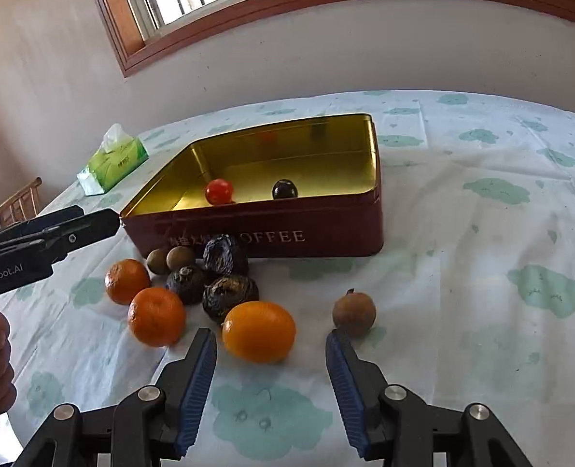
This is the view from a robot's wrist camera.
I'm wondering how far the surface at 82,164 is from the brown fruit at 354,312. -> about 172.9 centimetres
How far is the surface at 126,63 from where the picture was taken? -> about 82.6 centimetres
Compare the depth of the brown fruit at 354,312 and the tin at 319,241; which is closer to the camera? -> the brown fruit
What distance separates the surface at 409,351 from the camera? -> about 14.4 centimetres
